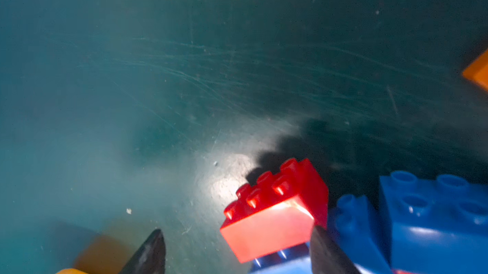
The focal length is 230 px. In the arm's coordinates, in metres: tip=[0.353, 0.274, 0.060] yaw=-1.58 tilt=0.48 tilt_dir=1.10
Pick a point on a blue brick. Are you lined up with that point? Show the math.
Blue brick: at (475, 235)
Going straight down, the gripper lands at: (245, 209)
Offset right in the image ~ 0.078 m
Offset up in the image ~ 0.018 m (as if seen from straight overhead; perspective puts the point's pixel below the landing spot)
Image right, in the arm's axes = (cos(yaw), sin(yaw)) = (cos(-1.58), sin(-1.58)) = (-0.009, -1.000)
Image up, in the arm's axes = (-sin(yaw), cos(yaw)) = (1.000, -0.009)
Move = offset right * image right + offset up * image up = 0.078 * (-0.009, -1.000) + 0.018 * (1.000, -0.009) = (0.017, -0.078) m
Goal = tip + move = (0.353, 0.274) + (0.017, -0.078) = (0.370, 0.196) m
Length of the move = sqrt(0.017**2 + (-0.078)**2) = 0.080 m
Lined up (within 0.02 m)? 0.080 >= 0.02, so no
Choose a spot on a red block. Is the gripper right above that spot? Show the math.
Red block: at (277, 209)
Going straight down, the gripper lands at: (245, 209)
Offset right in the image ~ 0.015 m
Offset up in the image ~ 0.006 m
Image right, in the arm's axes = (cos(yaw), sin(yaw)) = (cos(-1.58), sin(-1.58)) = (-0.009, -1.000)
Image up, in the arm's axes = (-sin(yaw), cos(yaw)) = (1.000, -0.009)
Move = offset right * image right + offset up * image up = 0.015 * (-0.009, -1.000) + 0.006 * (1.000, -0.009) = (0.006, -0.015) m
Goal = tip + move = (0.353, 0.274) + (0.006, -0.015) = (0.359, 0.259) m
Length of the move = sqrt(0.006**2 + (-0.015)**2) = 0.016 m
Lined up (within 0.02 m)? 0.016 < 0.02, so yes
